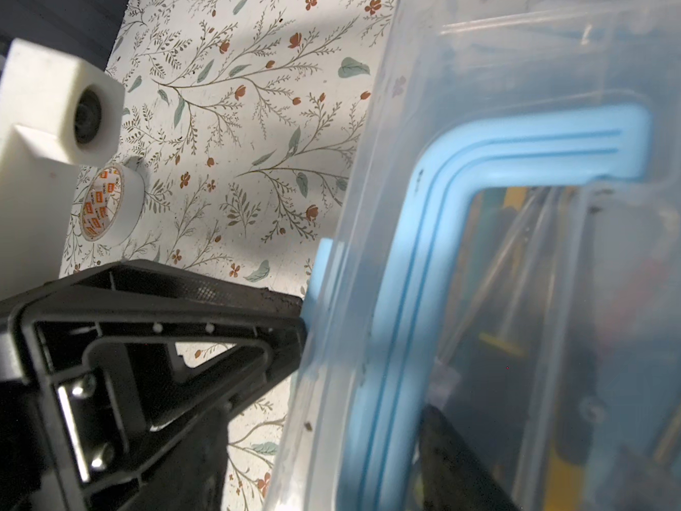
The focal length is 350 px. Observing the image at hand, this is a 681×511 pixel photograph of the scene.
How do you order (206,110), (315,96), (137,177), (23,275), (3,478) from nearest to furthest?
(3,478) < (23,275) < (315,96) < (206,110) < (137,177)

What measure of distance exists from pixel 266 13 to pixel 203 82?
0.332ft

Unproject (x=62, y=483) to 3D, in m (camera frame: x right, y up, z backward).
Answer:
(-0.077, -0.059, -0.096)

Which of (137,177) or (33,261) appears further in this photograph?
(137,177)

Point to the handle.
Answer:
(514, 143)

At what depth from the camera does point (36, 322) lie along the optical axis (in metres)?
0.09

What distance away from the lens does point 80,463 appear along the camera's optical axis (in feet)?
0.32

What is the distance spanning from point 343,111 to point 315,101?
33mm

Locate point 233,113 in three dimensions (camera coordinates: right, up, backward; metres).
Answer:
(-0.111, 0.138, -0.342)

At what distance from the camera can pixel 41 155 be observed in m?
0.10

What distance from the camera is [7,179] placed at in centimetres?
10.0

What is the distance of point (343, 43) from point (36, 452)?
0.31 meters

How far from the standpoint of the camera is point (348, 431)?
10.1 cm

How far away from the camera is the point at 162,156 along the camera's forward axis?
38.9 cm

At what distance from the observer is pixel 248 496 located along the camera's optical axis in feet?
0.84

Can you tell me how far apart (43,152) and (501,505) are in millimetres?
148

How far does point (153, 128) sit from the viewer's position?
1.345 ft

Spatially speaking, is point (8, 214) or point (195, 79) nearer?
point (8, 214)
